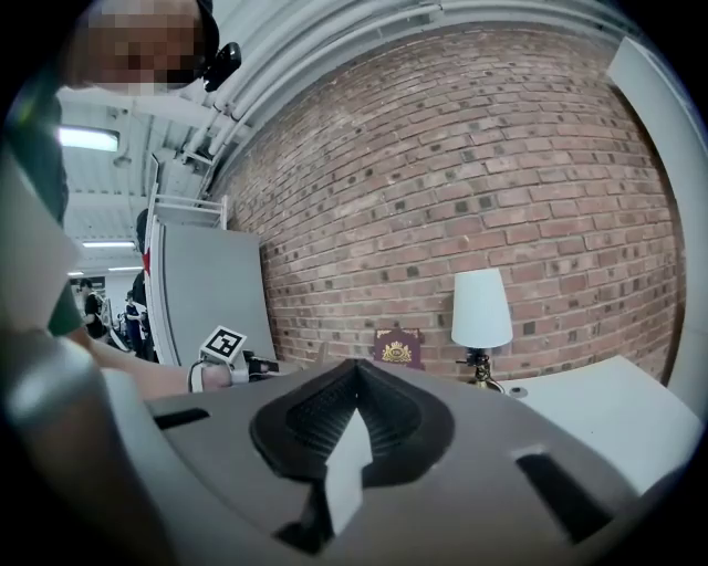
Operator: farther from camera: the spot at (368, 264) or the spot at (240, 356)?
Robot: The spot at (368, 264).
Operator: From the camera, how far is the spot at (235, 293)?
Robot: 28.7 in.
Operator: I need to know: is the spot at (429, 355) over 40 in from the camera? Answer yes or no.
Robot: No.
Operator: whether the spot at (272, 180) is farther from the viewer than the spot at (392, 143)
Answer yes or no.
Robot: Yes.
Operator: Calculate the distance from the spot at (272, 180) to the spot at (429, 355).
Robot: 49.1 in.
